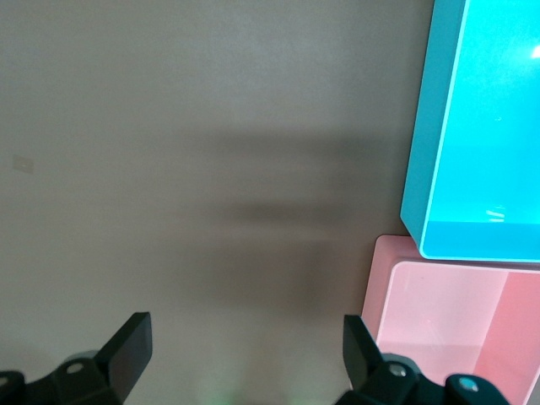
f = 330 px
To aim straight at the blue bin at <471, 206>, how far up or down in the gripper's frame should the gripper travel in cm?
up 1.9

How far is the blue bin at <471, 206> from me, looking through this camera in cm?
48.3

How big is the sideways gap from the hand to the blue bin at <471, 206>, and which way in cm?
right 31.1

